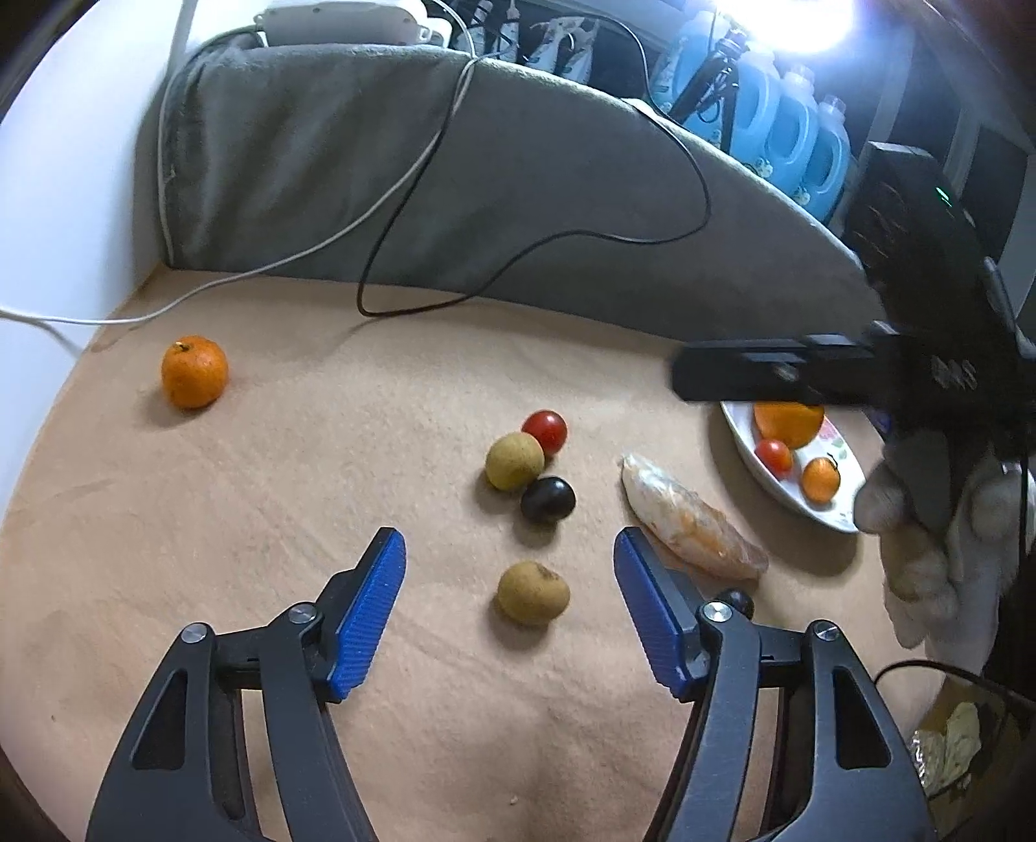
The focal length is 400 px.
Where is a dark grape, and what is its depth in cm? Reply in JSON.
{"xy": [548, 499], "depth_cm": 17.3}
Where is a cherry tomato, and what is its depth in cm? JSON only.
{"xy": [544, 432], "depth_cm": 20.1}
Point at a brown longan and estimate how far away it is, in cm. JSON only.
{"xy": [533, 593], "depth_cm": 13.8}
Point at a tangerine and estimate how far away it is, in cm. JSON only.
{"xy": [195, 371], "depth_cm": 15.2}
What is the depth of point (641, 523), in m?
0.199
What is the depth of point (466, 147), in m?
0.224
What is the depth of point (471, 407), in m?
0.223
